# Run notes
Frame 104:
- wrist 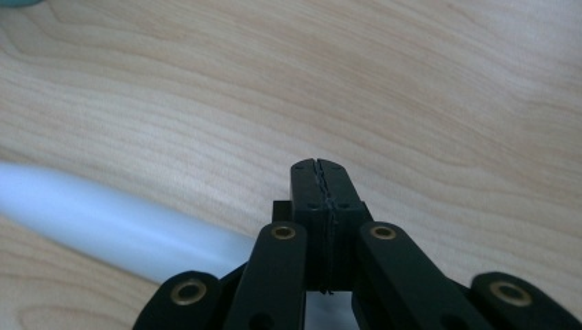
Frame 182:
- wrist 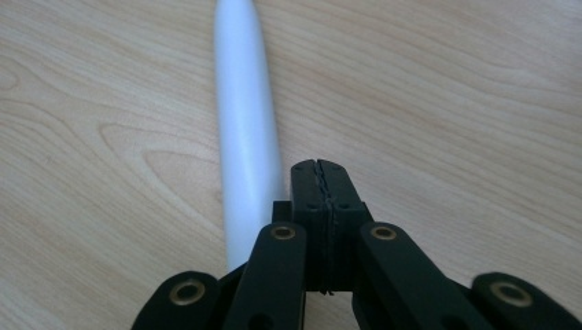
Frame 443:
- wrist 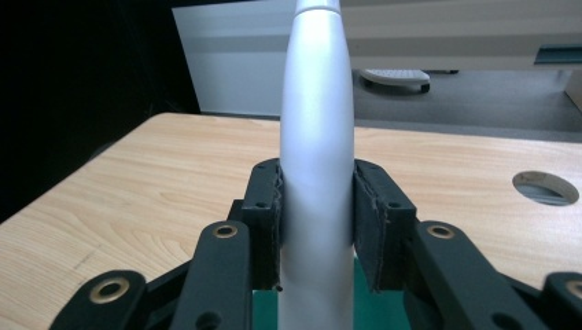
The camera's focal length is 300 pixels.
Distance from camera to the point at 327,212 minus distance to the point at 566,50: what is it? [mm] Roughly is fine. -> -958
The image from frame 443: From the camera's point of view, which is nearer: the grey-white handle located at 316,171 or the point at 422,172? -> grey-white handle located at 316,171
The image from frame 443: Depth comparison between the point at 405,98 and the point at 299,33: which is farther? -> point at 405,98
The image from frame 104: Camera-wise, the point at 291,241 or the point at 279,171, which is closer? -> point at 291,241
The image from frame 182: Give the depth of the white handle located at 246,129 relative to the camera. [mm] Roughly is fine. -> 125
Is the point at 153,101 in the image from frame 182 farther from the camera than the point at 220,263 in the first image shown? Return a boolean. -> True
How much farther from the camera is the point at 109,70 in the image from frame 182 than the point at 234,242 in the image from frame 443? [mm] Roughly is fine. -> 87
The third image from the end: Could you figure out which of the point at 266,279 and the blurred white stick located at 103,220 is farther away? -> blurred white stick located at 103,220
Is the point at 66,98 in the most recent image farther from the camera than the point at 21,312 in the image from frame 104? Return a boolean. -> True
